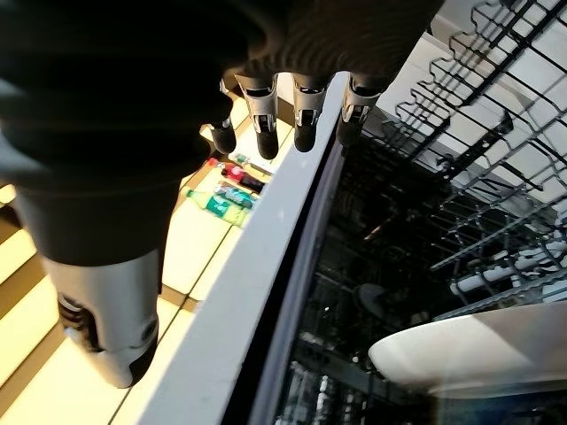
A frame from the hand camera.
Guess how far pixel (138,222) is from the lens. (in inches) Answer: roughly 2.5 inches
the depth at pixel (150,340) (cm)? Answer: roughly 8.8 centimeters
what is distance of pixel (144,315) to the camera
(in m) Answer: roughly 0.080 meters
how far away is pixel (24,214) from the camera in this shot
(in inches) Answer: roughly 2.3 inches
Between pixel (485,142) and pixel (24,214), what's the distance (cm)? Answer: roughly 65.3 centimeters
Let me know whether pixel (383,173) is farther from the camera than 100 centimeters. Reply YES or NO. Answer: NO
